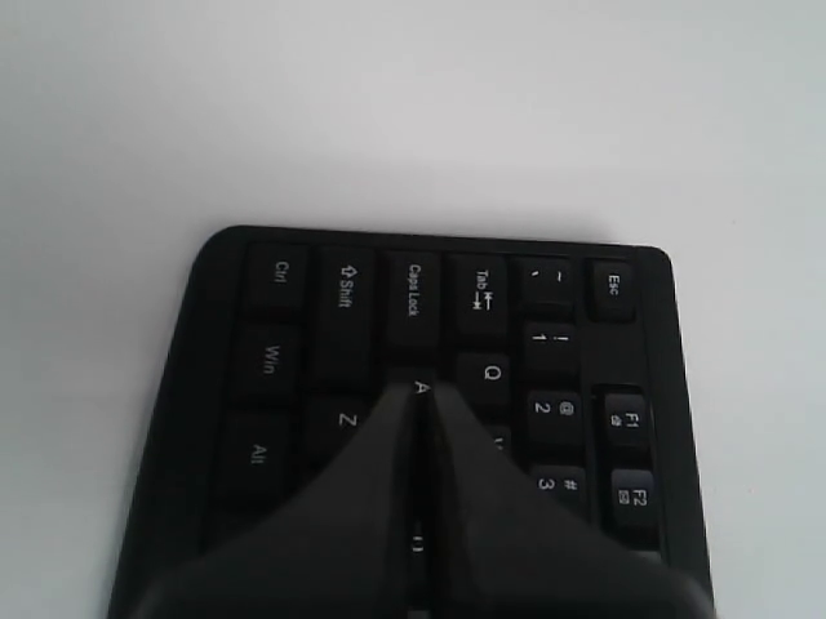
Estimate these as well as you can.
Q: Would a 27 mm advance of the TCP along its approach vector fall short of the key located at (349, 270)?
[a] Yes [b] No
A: a
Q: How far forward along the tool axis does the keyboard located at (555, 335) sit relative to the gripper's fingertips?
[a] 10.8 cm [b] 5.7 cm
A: b
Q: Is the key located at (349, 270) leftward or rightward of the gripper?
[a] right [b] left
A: b
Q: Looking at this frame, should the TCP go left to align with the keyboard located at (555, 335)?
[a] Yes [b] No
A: b
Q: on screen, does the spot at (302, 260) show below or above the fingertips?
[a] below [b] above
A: b
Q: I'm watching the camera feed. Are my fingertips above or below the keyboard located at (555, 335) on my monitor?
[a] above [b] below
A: b
